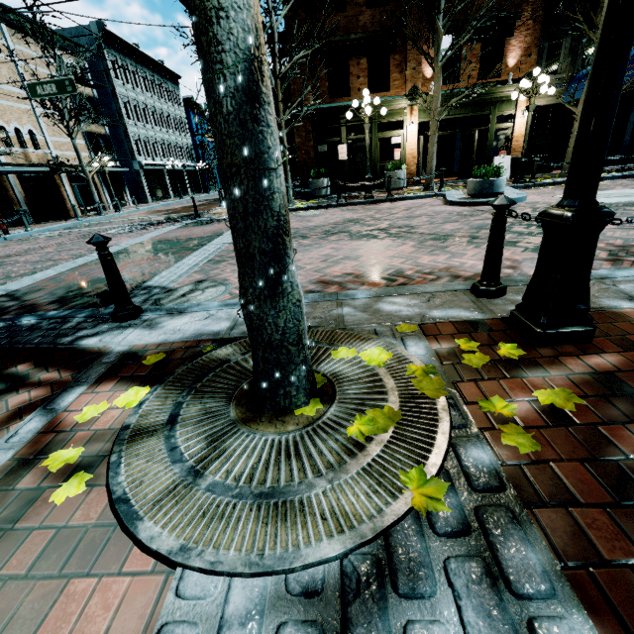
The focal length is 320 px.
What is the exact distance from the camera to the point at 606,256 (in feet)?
13.5

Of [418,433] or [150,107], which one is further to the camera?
[150,107]

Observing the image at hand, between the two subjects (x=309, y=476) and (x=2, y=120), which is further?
(x=2, y=120)

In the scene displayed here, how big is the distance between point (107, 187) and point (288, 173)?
22431mm

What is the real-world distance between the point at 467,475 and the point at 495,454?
8.7 inches

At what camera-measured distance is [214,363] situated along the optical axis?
7.72 ft

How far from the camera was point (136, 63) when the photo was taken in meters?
30.4

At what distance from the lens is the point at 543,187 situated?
38.3 feet

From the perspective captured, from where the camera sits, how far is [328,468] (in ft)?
4.68

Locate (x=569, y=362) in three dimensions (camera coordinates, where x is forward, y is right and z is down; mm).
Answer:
(2002, 1592, 285)

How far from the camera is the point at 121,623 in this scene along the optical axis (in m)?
1.02

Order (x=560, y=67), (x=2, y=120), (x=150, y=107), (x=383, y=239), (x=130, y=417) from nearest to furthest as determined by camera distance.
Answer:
(x=130, y=417) → (x=383, y=239) → (x=560, y=67) → (x=2, y=120) → (x=150, y=107)

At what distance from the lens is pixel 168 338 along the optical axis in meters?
2.84

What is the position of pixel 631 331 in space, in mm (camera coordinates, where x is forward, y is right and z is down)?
(2262, 2244, 102)

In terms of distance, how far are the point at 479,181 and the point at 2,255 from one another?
47.3ft

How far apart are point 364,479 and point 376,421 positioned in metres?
0.35

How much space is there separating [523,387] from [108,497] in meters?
2.20

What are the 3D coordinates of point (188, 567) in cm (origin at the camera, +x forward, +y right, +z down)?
(112, -45, 88)

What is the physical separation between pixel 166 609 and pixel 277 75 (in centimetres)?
1351

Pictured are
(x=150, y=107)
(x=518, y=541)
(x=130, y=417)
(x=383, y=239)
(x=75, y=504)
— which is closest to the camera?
(x=518, y=541)

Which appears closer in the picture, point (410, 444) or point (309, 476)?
point (309, 476)

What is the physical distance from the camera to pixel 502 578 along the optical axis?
100 cm

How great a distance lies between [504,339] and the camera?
2318 millimetres
